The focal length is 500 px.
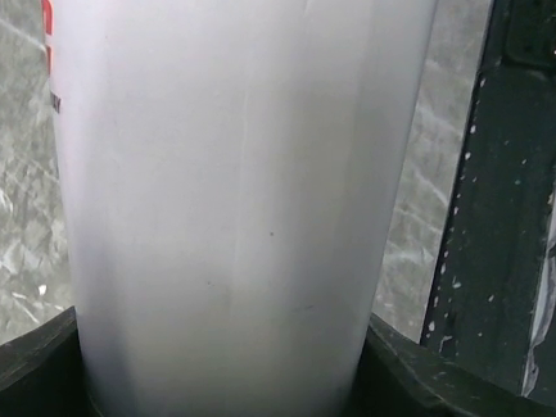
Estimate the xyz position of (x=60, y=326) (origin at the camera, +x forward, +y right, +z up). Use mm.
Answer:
(109, -49, -27)

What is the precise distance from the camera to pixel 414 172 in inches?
14.06

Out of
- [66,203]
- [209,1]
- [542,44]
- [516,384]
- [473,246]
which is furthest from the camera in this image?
[542,44]

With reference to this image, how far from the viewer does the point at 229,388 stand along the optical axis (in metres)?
0.08

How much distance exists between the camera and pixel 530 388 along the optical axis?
11.99 inches

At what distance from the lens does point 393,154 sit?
0.264 feet

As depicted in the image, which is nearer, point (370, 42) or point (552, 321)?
point (370, 42)

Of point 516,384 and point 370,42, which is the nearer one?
point 370,42

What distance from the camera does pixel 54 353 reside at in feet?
0.31

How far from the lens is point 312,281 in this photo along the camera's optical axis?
78 mm

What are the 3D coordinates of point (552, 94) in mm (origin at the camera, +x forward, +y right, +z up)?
(368, 192, 79)

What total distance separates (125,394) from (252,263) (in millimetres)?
37

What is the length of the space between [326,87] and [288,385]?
4.9 centimetres

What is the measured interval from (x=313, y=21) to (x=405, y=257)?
29.1cm

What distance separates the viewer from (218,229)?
0.235ft

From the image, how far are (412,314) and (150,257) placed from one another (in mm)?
280

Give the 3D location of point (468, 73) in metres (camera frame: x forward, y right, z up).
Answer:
(0.380, 0.137, 0.097)

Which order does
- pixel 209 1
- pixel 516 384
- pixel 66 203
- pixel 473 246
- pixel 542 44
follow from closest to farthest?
pixel 209 1, pixel 66 203, pixel 516 384, pixel 473 246, pixel 542 44

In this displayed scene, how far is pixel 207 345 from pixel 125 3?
5.0cm

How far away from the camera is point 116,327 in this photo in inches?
3.26

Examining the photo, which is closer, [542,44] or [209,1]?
[209,1]

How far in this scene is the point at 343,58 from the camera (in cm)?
6.7
